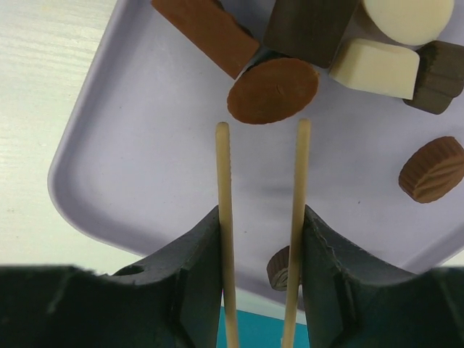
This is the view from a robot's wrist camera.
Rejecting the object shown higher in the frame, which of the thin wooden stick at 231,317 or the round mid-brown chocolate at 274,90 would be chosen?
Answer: the thin wooden stick
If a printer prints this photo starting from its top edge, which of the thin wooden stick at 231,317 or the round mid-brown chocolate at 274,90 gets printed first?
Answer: the round mid-brown chocolate
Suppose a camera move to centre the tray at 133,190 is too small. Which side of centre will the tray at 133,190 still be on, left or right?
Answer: left
